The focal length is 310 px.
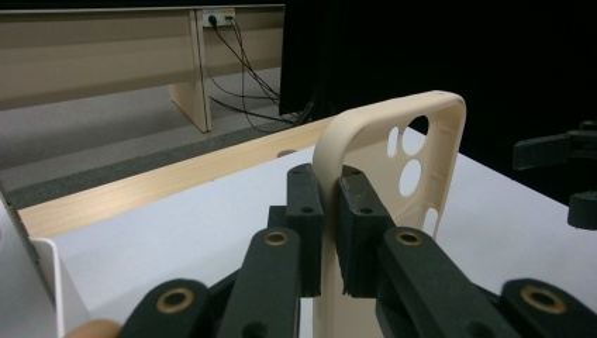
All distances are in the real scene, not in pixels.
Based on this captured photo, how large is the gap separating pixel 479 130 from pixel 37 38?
65.86 inches

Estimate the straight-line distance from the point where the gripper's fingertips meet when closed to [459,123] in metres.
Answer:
0.120

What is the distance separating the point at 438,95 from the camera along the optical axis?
0.543 feet

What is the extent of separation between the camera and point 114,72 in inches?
54.93

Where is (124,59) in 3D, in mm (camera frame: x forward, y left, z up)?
(1390, 795, 502)

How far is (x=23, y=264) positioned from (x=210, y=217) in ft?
0.617

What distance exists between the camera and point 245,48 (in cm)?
166.3

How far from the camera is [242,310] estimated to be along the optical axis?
0.050m

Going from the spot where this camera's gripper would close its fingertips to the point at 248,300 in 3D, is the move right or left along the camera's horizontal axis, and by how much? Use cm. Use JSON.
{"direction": "left", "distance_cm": 1.8}

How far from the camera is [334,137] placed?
0.101 metres

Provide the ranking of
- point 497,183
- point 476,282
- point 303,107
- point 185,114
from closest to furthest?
point 476,282, point 497,183, point 303,107, point 185,114

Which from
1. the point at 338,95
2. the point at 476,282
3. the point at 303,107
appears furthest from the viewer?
the point at 303,107

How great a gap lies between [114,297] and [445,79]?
1.129 meters

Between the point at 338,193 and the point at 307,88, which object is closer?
the point at 338,193

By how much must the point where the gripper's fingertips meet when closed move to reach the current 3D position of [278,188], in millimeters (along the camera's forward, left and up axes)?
(324, 38, -19)

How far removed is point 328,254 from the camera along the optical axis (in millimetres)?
111

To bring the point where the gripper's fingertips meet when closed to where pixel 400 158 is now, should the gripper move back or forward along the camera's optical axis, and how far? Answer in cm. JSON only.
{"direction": "forward", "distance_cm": 5.5}

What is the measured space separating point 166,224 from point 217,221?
59 mm

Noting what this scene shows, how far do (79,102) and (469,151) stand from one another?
232.5 centimetres

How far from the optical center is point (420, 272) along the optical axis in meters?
0.059

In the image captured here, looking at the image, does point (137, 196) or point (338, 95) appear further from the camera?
point (338, 95)

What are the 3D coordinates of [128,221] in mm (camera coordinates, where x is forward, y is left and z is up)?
(365, 203, -63)

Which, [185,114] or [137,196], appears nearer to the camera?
[137,196]

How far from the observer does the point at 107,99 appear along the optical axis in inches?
82.55

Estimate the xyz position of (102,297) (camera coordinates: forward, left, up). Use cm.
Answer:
(28.6, 18.5, -12.1)

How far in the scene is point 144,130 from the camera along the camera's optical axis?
1.809 meters

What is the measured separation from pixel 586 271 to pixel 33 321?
21.22 inches
